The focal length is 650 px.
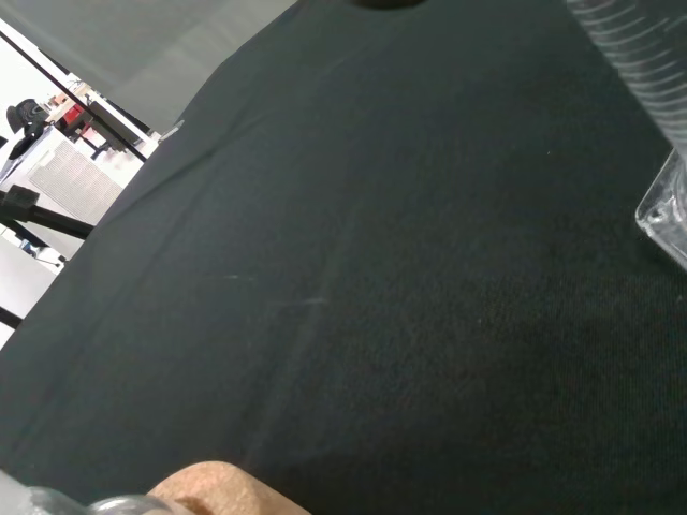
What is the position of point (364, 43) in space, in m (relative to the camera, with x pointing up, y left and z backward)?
(0.158, -0.013, -0.483)

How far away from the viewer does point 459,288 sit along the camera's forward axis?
0.695 ft

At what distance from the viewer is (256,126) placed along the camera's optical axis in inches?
21.39

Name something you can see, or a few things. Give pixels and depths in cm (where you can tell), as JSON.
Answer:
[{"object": "cloth", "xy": [375, 268], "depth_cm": 25.7}, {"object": "cork ring", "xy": [214, 488]}, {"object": "cylinder", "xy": [656, 119]}]

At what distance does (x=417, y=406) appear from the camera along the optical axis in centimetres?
18.9

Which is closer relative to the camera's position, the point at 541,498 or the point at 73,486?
the point at 541,498

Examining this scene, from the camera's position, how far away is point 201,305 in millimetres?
359

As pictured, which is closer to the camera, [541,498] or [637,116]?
[541,498]

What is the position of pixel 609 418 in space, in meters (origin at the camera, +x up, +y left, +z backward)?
(-0.035, -0.058, -0.145)

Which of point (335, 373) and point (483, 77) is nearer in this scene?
point (335, 373)

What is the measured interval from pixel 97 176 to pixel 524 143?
251.3 centimetres

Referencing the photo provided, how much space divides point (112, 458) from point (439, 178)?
0.647 ft

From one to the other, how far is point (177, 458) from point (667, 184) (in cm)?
20.4

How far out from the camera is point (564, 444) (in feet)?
0.487

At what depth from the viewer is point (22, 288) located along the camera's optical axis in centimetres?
270.3

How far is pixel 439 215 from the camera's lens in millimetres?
250

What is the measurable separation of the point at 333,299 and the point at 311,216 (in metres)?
0.084

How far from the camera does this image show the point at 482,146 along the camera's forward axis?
26.3 centimetres
